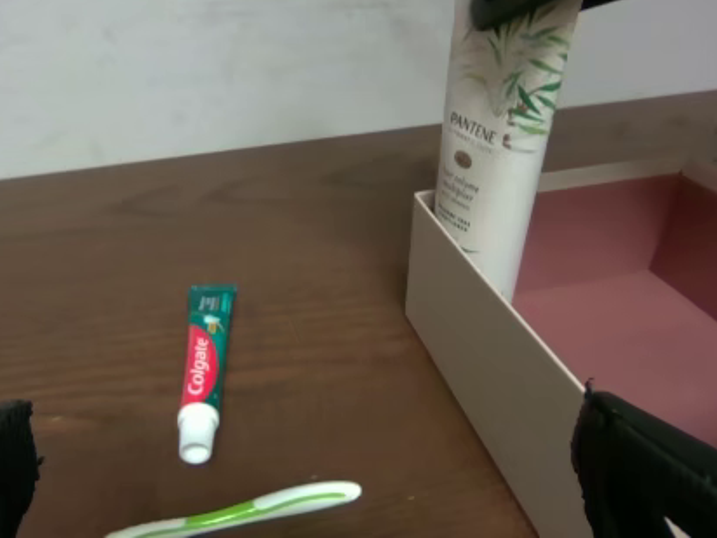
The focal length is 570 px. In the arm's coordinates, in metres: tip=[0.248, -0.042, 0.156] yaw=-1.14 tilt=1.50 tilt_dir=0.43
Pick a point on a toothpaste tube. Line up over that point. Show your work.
Toothpaste tube: pixel (209, 296)
Going straight down, the gripper lands: below the picture
Offset right in the picture: about -0.061 m
Offset up in the picture: about 0.246 m
Picture right, in the arm's axes = (cos(yaw), sin(yaw)) = (cos(-1.14), sin(-1.14)) = (0.418, -0.909)
Picture up, in the arm's axes = (-sin(yaw), cos(yaw)) = (0.909, 0.418)
Move = offset right * picture right + offset up * picture up = -0.061 * (0.418, -0.909) + 0.246 * (0.909, 0.418) = (0.198, 0.158) m
Target = tip + move = (0.248, -0.042) + (0.198, 0.158) = (0.446, 0.116) m
Length of the move = sqrt(0.198^2 + 0.158^2) = 0.253 m
Lined up before moving (within 0.02 m)? 0.253 >= 0.02, so no
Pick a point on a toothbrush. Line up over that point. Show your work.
Toothbrush: pixel (321, 495)
Going straight down, the gripper lands: below the picture
Offset right in the picture: about 0.011 m
Offset up in the picture: about 0.097 m
Picture right, in the arm's axes = (cos(yaw), sin(yaw)) = (cos(-1.14), sin(-1.14)) = (0.418, -0.909)
Picture up, in the arm's axes = (-sin(yaw), cos(yaw)) = (0.909, 0.418)
Move = offset right * picture right + offset up * picture up = 0.011 * (0.418, -0.909) + 0.097 * (0.909, 0.418) = (0.093, 0.031) m
Target = tip + move = (0.248, -0.042) + (0.093, 0.031) = (0.341, -0.011) m
Length of the move = sqrt(0.093^2 + 0.031^2) = 0.098 m
Lined up before moving (within 0.02 m)? 0.098 >= 0.02, so no
